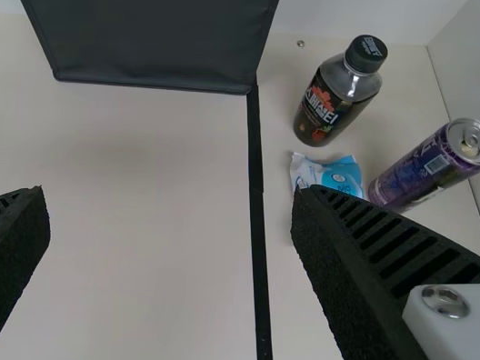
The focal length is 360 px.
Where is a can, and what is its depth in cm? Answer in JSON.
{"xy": [451, 155], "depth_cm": 35.2}
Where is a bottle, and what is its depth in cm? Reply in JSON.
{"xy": [345, 83], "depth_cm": 40.1}
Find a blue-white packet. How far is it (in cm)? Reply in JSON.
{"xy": [339, 174], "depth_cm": 43.1}
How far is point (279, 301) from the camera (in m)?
0.416
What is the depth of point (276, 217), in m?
0.460
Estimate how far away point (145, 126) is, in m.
0.498
